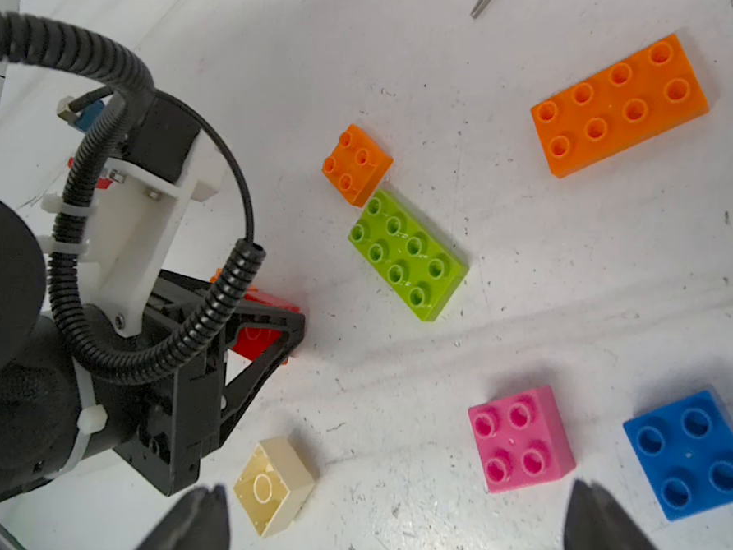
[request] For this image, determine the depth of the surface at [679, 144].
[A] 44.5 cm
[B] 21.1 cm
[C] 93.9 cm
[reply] B
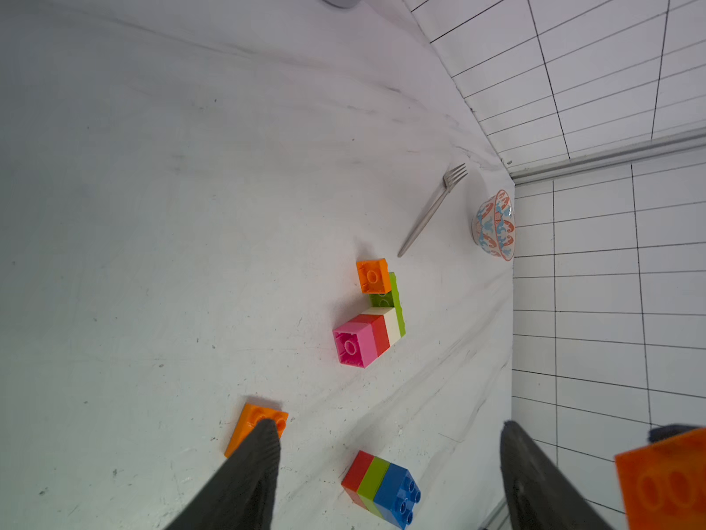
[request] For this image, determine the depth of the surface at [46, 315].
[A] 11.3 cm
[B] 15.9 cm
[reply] B
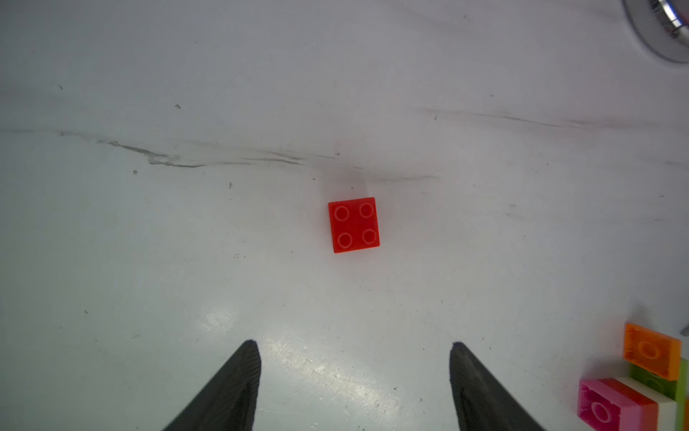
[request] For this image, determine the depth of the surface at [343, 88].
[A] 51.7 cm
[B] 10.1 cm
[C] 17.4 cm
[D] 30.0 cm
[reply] C
